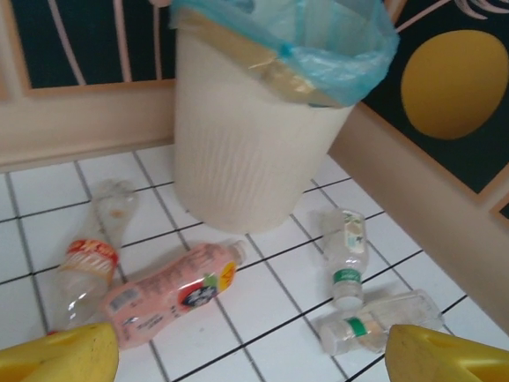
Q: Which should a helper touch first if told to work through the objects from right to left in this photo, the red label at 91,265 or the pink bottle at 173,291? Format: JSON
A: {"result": "the pink bottle"}
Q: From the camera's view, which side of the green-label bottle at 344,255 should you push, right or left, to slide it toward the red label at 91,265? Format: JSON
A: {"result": "right"}
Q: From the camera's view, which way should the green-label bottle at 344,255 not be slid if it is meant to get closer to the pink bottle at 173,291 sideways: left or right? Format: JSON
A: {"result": "right"}
